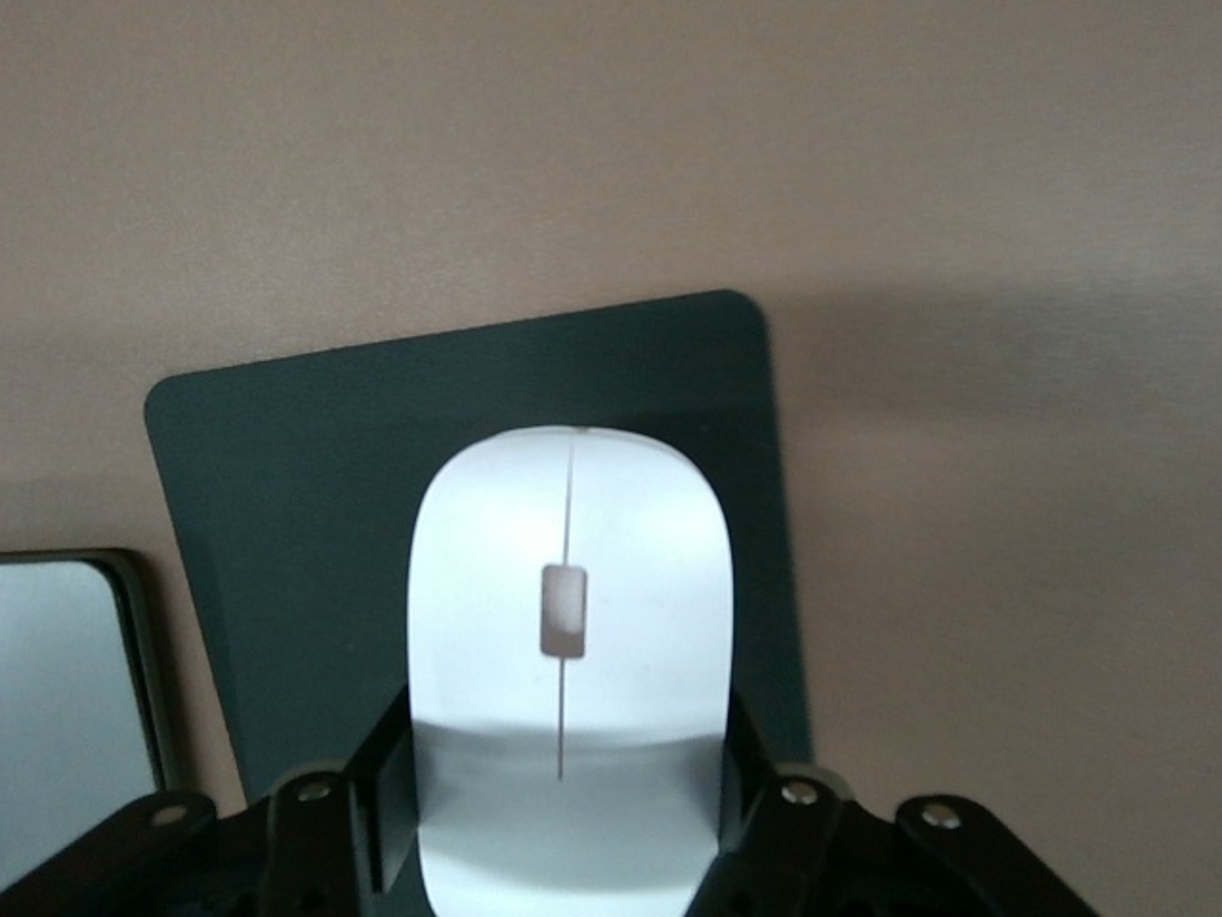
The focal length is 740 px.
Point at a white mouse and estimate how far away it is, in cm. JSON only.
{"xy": [569, 577], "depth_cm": 12.7}
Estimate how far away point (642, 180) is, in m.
0.172
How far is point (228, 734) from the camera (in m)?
0.207
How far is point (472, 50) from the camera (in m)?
0.169
